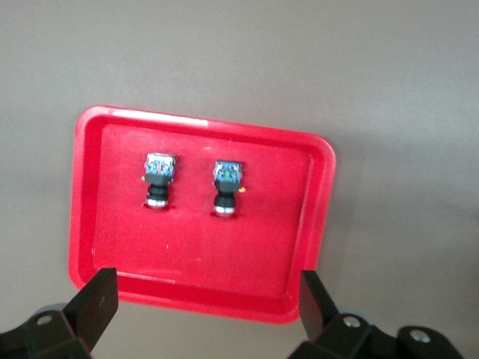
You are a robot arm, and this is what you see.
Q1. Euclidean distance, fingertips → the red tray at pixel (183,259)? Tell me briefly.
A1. My estimate: 29.3 cm.

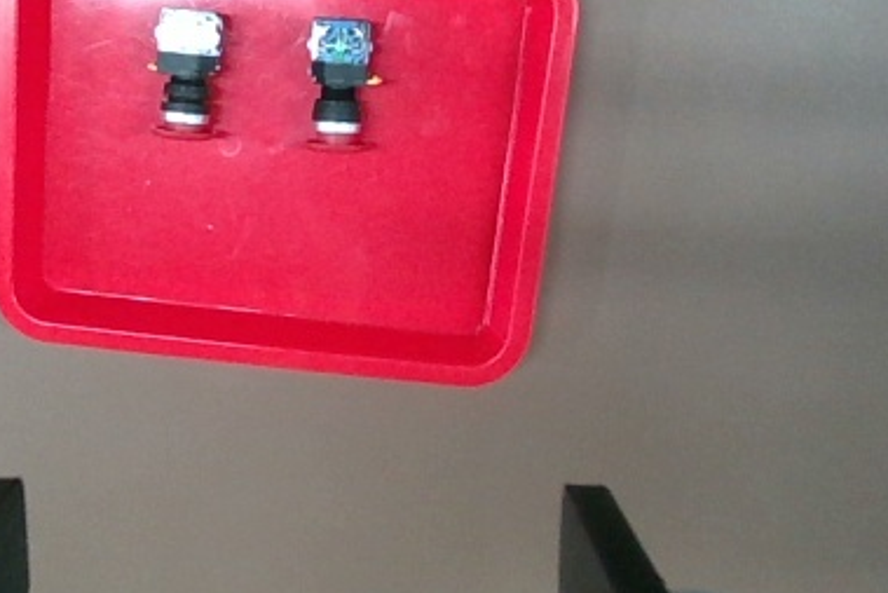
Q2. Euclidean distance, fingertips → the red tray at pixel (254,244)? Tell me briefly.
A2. My estimate: 41.9 cm.

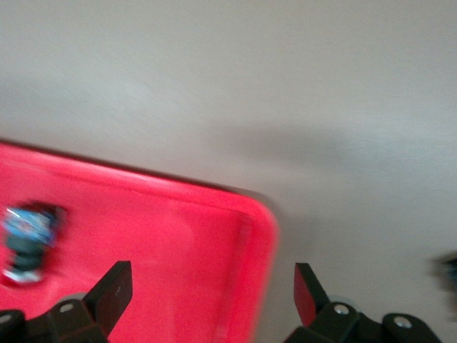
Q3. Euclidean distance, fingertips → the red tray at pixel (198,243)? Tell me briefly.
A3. My estimate: 11.6 cm.

